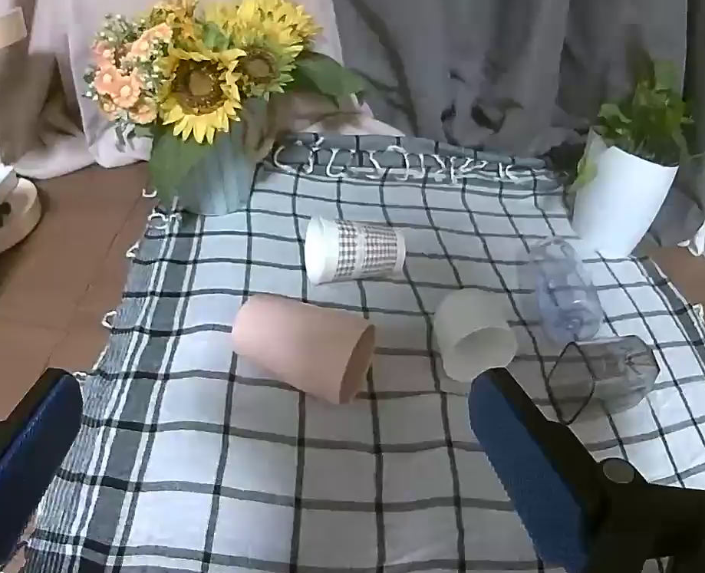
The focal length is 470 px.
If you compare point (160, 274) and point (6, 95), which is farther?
point (6, 95)

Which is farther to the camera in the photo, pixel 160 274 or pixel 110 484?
pixel 160 274

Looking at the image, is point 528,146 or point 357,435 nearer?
point 357,435

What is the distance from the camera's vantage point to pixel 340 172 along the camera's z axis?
0.675 metres

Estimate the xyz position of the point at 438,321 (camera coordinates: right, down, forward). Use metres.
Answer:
(0.078, 0.032, 0.423)

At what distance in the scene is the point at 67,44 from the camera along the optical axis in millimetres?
538

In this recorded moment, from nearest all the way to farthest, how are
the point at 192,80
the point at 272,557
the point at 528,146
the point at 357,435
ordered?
the point at 272,557, the point at 357,435, the point at 192,80, the point at 528,146

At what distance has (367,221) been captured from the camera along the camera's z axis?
598mm

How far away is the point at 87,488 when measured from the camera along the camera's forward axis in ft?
0.954

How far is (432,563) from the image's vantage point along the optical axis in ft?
0.949

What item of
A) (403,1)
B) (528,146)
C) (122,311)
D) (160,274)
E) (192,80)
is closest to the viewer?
(192,80)

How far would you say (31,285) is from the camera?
44.3 centimetres

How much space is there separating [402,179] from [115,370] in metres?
0.477

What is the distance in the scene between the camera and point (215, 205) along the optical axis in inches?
22.23

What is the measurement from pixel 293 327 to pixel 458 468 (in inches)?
6.85

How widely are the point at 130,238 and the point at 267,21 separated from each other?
306 millimetres

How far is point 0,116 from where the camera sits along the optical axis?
537 mm

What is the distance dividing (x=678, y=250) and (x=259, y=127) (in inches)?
26.56

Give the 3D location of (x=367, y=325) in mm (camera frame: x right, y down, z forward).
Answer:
(12, 30, 365)

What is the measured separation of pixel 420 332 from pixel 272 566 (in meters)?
0.260

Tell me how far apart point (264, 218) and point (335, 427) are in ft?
0.999

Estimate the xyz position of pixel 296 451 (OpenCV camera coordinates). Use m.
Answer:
(-0.040, 0.128, 0.349)

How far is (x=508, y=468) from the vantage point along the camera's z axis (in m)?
0.092
